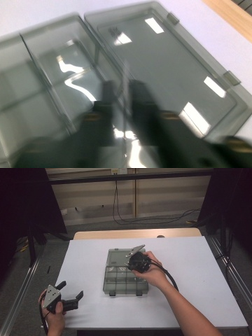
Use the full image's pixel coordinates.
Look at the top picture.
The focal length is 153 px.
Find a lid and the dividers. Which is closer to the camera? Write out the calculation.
Lid: pixel (167, 59), depth ~ 20.7 cm
Dividers: pixel (40, 80), depth ~ 17.5 cm
Compare the depths: 17.5 < 20.7
Closer: dividers
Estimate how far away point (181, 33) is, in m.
0.225
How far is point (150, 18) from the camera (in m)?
0.233
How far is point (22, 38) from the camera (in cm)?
19.8
